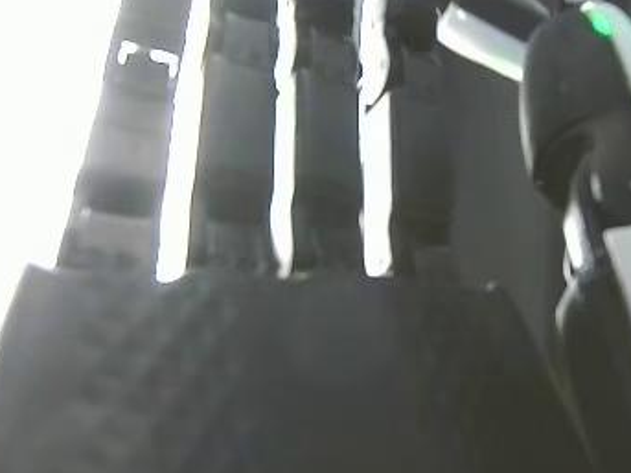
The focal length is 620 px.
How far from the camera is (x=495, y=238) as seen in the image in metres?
1.059

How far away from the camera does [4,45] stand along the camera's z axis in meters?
0.538

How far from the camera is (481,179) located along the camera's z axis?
1026 millimetres

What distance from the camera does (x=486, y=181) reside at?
102.2cm

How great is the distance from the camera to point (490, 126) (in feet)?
3.215

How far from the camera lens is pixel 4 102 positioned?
557 millimetres

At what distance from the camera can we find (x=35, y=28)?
0.550m

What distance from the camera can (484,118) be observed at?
97.8 cm
